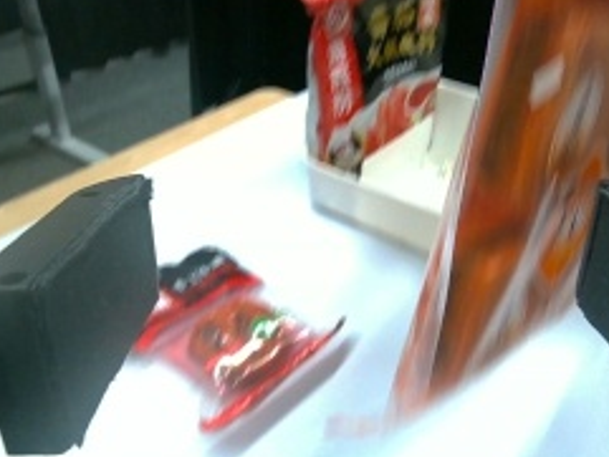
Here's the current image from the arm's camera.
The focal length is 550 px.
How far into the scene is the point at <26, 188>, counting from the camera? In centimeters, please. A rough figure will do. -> 172
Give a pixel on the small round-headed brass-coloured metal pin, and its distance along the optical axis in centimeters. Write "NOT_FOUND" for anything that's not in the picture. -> NOT_FOUND
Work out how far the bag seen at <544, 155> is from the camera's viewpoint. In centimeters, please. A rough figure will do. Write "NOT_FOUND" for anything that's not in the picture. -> 18
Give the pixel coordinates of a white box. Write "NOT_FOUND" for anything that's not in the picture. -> <392, 198>
